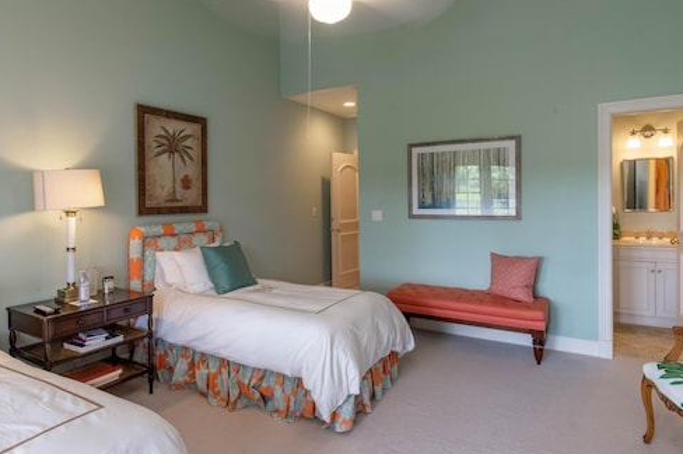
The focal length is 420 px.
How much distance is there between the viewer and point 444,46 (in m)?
4.20

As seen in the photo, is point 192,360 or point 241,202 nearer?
point 192,360

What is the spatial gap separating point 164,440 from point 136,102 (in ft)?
9.92

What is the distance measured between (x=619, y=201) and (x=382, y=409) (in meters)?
4.03

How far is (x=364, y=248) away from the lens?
16.0 feet

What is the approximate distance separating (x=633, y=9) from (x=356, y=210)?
399cm

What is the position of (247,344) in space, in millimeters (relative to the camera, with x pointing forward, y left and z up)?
(2785, 629, -770)

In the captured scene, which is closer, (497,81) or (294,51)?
(497,81)

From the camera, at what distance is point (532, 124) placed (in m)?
3.87

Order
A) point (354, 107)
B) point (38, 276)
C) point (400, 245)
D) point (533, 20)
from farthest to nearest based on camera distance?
point (354, 107) > point (400, 245) > point (533, 20) > point (38, 276)

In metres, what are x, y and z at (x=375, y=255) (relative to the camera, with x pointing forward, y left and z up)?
(4.83, -0.39, -0.32)

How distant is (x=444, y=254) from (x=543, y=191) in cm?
113

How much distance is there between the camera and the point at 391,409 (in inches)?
113

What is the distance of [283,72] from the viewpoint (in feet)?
17.0

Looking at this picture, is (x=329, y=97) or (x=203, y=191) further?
(x=329, y=97)

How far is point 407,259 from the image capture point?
463 centimetres

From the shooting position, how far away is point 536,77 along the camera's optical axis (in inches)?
150

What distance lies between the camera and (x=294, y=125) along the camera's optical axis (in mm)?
5437

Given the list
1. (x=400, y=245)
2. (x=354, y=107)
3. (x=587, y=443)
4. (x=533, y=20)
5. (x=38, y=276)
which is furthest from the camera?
(x=354, y=107)

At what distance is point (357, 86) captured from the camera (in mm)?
4772

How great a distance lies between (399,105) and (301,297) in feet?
8.10

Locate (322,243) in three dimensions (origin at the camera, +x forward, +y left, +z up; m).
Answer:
(6.01, 0.28, -0.22)

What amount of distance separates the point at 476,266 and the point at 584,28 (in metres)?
2.32
